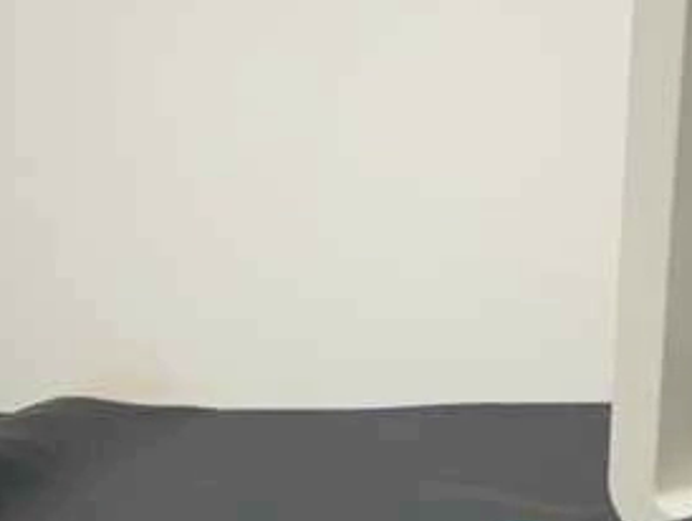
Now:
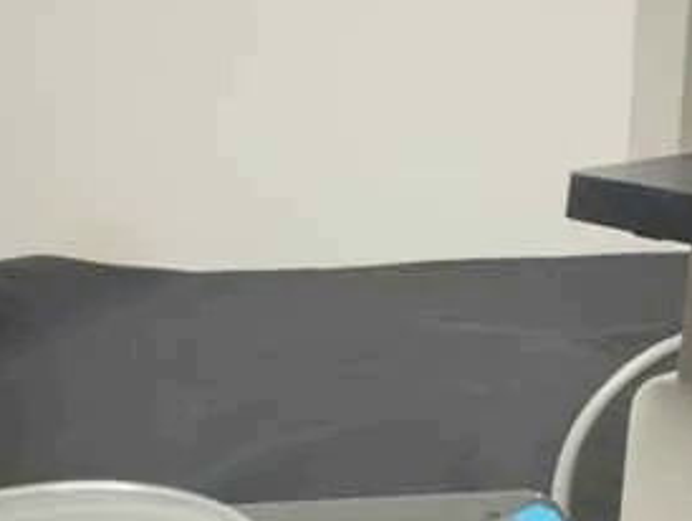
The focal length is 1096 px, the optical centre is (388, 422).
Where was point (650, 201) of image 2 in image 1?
out of view
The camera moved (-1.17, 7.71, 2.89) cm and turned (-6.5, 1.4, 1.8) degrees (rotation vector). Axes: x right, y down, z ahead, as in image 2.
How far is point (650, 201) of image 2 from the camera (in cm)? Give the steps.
Match in image 1: out of view, so can't triangulate
Depth ≈ 27.7 cm
